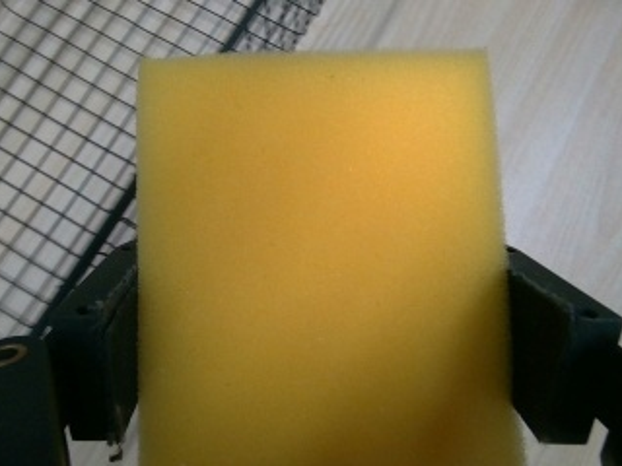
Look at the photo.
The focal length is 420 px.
The yellow sponge located at column 319, row 263 appears at a camera distance of 0.08 meters.
Measured point to point, the yellow sponge located at column 319, row 263 and pixel column 339, row 113 are 0.03 meters apart.
Pixel column 558, row 354 is at a depth of 0.07 meters.
Pixel column 339, row 113 has a depth from the camera of 0.08 meters.
